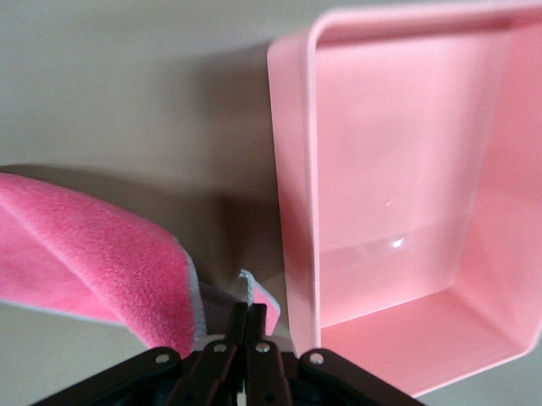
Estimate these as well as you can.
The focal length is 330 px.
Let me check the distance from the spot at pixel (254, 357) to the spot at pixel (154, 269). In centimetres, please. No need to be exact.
~12 cm
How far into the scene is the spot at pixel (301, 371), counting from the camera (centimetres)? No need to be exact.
~11 cm
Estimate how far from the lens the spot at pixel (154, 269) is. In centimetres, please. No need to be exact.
~21 cm
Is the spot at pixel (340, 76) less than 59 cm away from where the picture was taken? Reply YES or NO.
YES
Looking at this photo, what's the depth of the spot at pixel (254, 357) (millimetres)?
~112 mm
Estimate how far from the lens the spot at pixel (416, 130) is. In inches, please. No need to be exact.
~12 in
